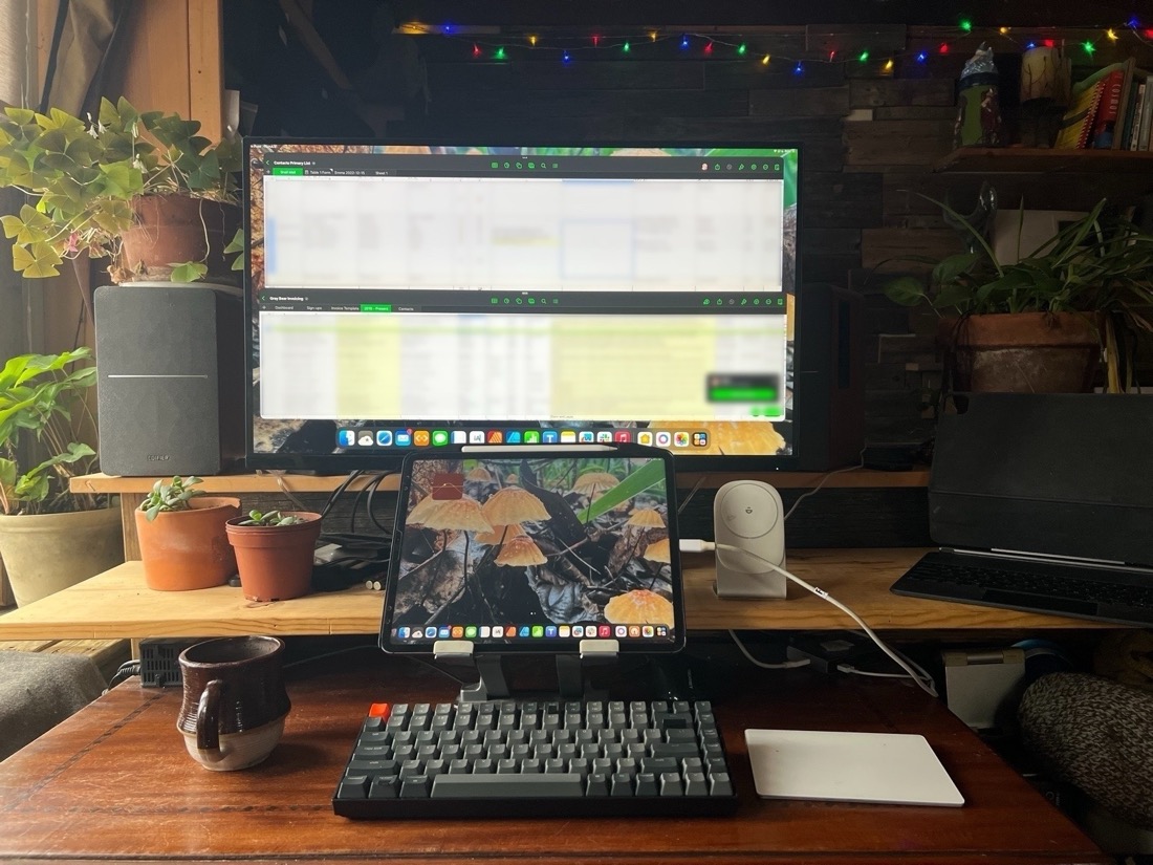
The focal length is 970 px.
Between the mechanical keyboard seen at x=537, y=759 and the ipad stand seen at x=499, y=682, the lens is nearest to the mechanical keyboard.
Along the camera's viewing axis, the keyboard key seen at x=506, y=786 is 0.758 meters out.
The depth gap between point x=413, y=595 and the farther terracotta pot seen at x=1022, y=352 is 0.231 meters.
Relative to the camera, the computer monitor seen at x=522, y=300 sits at a depth of 1.007 meters.
The photo places point x=470, y=490 at a depth of 0.951 meters.
The real-world distance between the mechanical keyboard seen at x=537, y=759 and the keyboard key seen at x=506, y=786 is approximately 0.038 meters.
